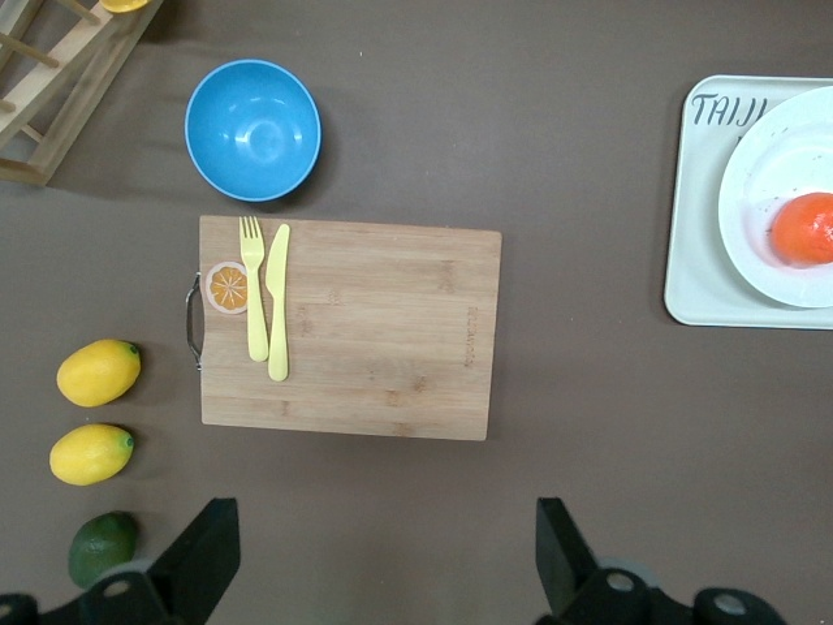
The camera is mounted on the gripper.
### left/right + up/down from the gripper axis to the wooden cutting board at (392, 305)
21 millimetres left; 42 millimetres up

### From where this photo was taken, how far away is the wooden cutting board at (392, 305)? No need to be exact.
553 millimetres

